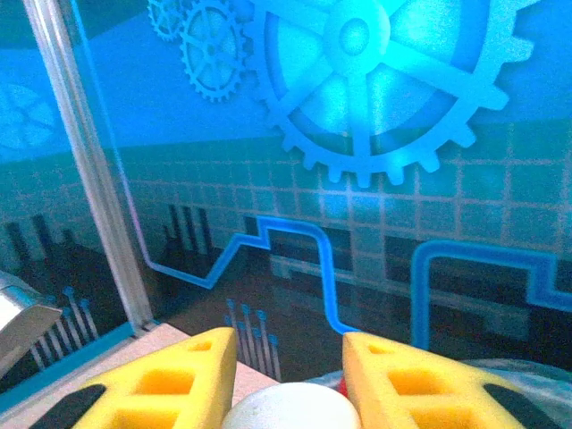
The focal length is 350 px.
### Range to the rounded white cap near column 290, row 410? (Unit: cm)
7.6 centimetres.

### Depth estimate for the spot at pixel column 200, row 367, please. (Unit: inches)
Roughly 2.7 inches.

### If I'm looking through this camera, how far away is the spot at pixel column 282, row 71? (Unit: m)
The depth is 0.390 metres.

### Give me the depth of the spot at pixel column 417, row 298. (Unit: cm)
Its depth is about 37.0 centimetres.

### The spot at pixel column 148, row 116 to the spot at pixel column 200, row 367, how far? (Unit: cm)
Approximately 59.1 centimetres.

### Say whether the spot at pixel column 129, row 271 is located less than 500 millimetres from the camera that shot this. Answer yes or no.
no

